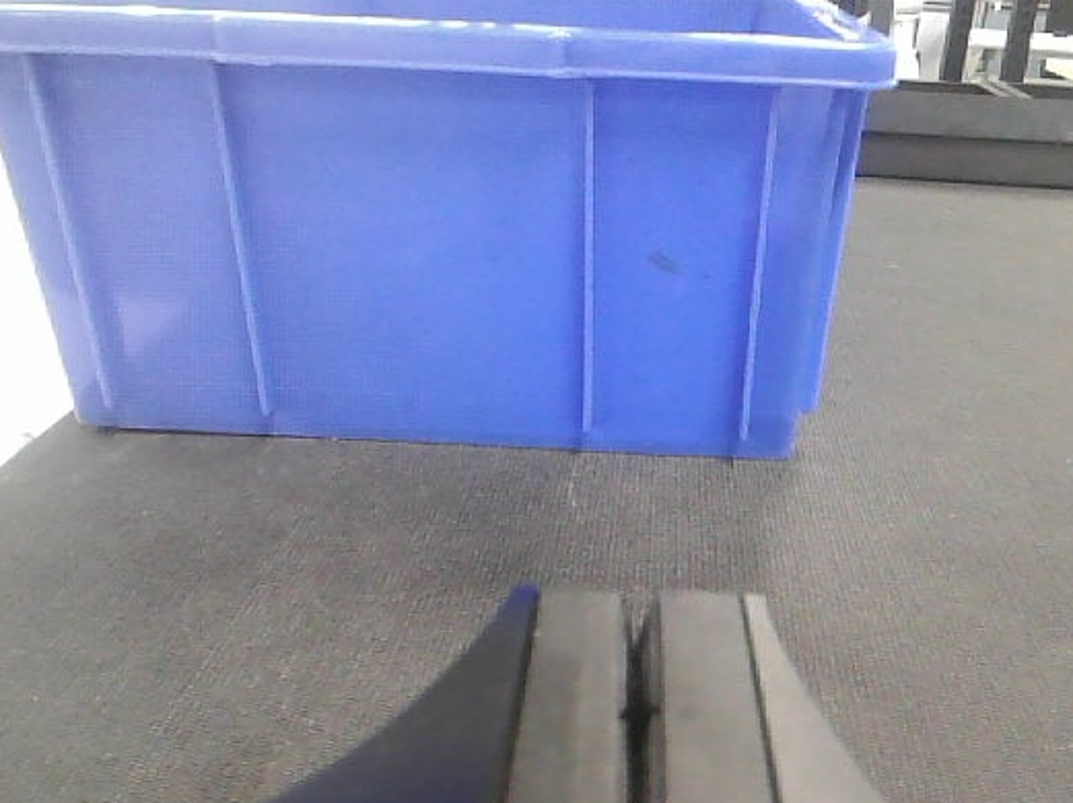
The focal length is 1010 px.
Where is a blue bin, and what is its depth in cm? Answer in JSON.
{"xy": [435, 241], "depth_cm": 39.1}
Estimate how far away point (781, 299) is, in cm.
40.3
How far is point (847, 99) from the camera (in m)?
0.367
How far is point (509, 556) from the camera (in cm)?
36.7
